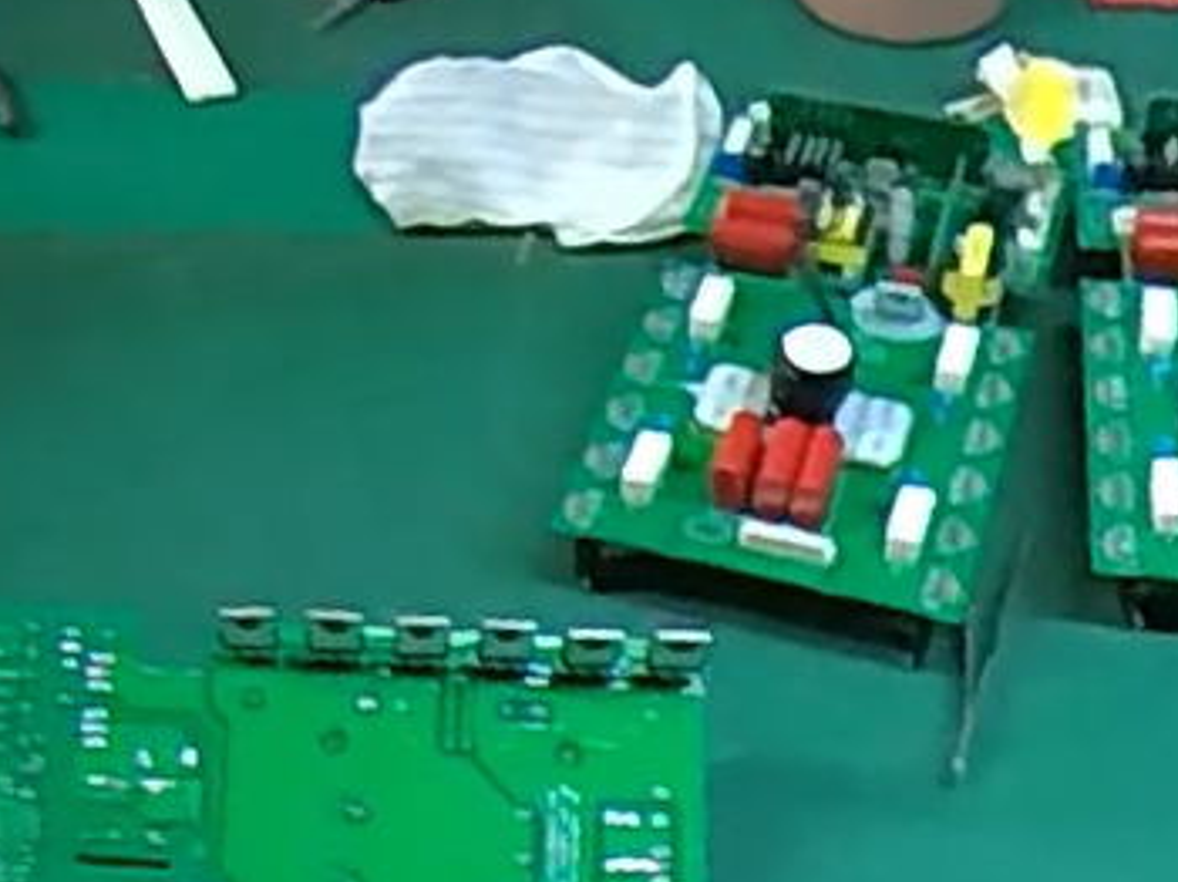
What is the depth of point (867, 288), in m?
0.64
